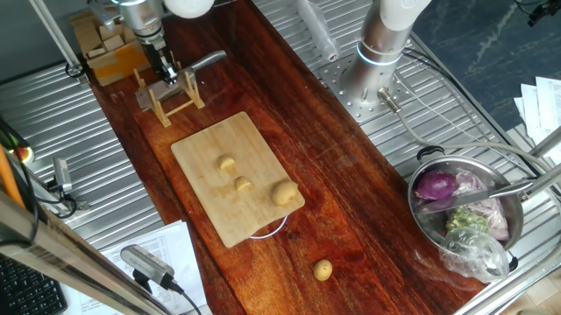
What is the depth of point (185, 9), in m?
0.766
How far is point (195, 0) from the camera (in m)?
0.757
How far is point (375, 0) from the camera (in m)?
0.955
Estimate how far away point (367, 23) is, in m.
1.010
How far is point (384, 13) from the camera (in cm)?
93.2
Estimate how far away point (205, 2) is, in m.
0.768
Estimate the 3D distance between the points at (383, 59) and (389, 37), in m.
0.082
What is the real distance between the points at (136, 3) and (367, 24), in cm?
54.6
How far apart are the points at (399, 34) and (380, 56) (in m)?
0.082
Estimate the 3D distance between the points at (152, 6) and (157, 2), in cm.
1.9
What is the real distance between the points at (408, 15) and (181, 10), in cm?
50.9
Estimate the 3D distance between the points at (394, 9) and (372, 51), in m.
0.154
